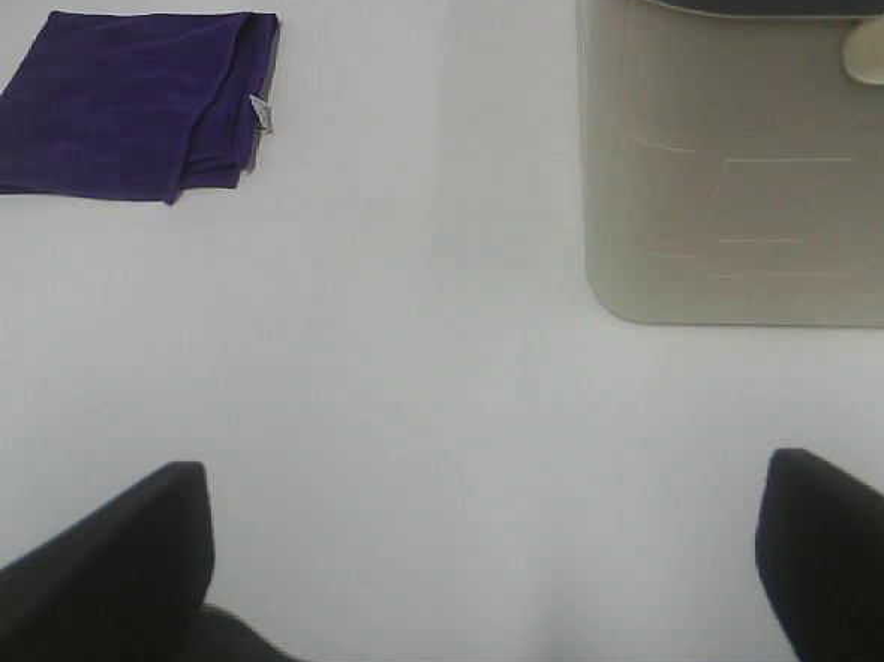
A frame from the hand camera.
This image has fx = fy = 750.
Is the small tag at <262, 114> beyond where the jaws end up after a 0.2 meters advance along their pointing direction? Reply YES or NO. Answer: YES
need to line up on the small tag at <262, 114>, how much each way
Tell me briefly. Answer: 0.130 meters to the left and 0.021 meters up.
